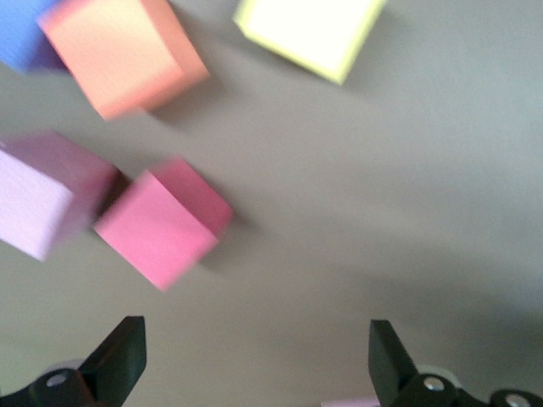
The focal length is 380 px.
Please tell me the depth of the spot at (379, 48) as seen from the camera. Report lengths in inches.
10.4

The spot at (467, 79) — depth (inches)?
10.4

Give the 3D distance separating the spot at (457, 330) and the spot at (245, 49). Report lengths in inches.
11.5

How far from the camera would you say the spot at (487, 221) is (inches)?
11.7

